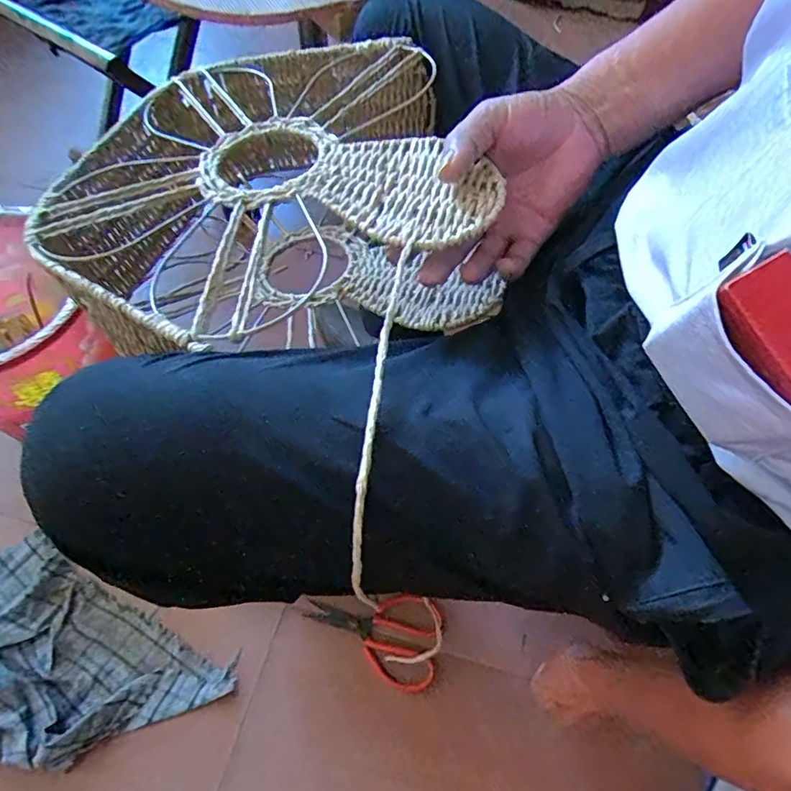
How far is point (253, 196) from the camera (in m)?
0.383
